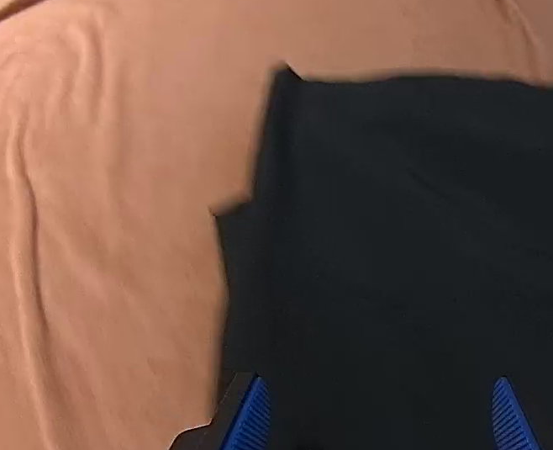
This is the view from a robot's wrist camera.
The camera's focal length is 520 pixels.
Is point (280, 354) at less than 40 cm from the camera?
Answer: Yes
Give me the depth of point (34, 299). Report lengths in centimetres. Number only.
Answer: 23.3
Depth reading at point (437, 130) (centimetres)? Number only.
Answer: 25.5
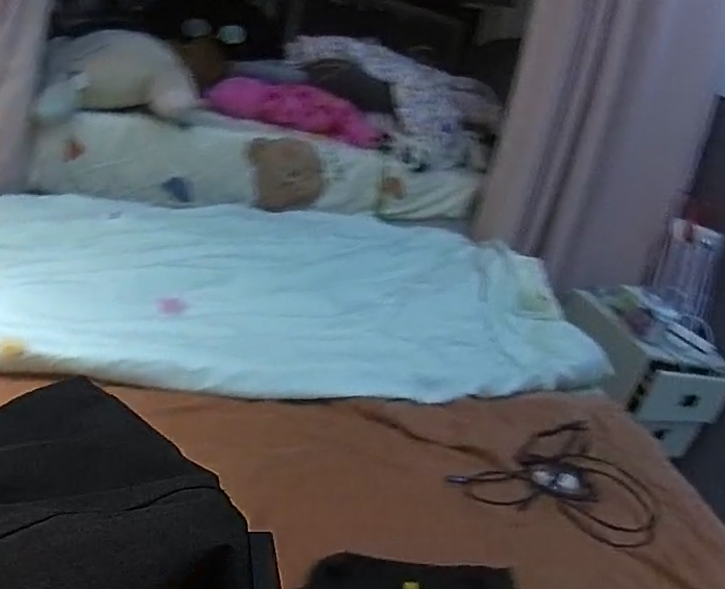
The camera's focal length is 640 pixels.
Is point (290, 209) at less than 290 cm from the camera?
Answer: Yes
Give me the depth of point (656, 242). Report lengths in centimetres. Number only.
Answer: 173.9
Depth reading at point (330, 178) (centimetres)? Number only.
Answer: 148.9
